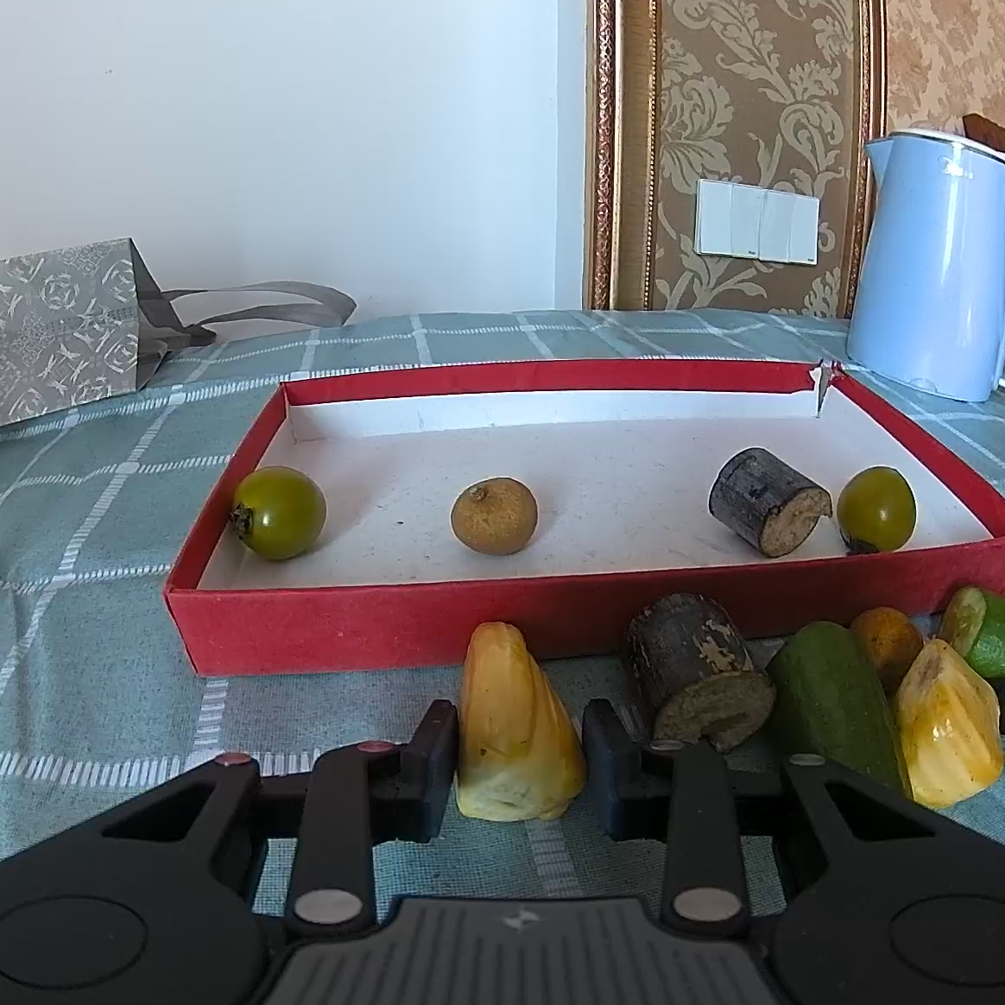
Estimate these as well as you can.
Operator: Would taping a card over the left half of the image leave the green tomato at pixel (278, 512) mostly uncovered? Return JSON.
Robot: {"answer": "no"}
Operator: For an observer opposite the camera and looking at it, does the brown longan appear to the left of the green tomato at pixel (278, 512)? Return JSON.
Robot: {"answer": "yes"}
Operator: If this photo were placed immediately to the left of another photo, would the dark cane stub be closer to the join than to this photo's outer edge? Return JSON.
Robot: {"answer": "yes"}
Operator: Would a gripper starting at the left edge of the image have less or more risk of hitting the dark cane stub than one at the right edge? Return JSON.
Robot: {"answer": "less"}
